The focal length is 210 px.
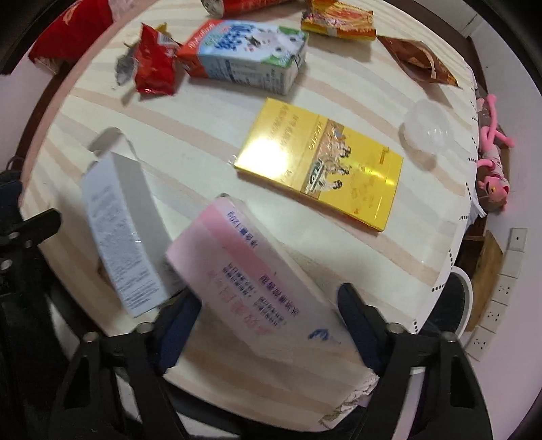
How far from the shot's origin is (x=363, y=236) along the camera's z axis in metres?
0.124

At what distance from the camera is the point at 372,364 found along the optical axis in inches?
2.46

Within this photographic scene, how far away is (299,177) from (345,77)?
98 millimetres

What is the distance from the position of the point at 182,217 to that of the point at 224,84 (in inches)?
4.06

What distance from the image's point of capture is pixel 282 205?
0.126 metres

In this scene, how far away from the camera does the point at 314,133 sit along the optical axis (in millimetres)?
114

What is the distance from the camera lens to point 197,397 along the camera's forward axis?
0.134 meters

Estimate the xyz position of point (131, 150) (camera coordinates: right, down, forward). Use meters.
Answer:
(-0.107, -0.063, 0.130)

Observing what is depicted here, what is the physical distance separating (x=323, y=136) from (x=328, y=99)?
0.039m

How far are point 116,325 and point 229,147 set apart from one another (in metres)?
0.179

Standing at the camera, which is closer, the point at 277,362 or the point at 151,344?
the point at 151,344

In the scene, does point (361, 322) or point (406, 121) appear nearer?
point (361, 322)

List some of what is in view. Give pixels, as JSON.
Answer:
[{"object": "yellow box", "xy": [322, 166]}, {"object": "pink box", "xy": [244, 270]}, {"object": "white bin", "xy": [457, 304]}, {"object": "milk carton", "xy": [244, 54]}]

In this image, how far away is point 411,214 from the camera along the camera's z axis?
0.121 metres

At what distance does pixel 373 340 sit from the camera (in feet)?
0.223

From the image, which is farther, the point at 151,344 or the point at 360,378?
the point at 360,378

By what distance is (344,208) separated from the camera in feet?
0.375

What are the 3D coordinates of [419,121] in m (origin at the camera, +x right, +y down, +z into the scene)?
(0.123, -0.089, 0.119)
